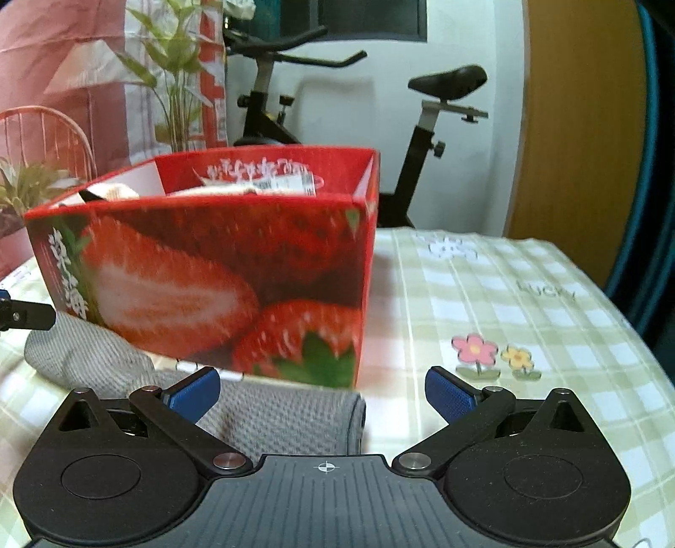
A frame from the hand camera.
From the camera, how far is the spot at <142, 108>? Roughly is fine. ~614 mm.
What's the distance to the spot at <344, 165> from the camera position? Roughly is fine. ~339 mm.
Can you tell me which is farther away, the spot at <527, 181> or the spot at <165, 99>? The spot at <165, 99>.
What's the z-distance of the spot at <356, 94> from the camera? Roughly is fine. ~1080 mm.
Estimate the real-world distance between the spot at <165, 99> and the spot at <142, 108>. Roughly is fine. ~83 mm.
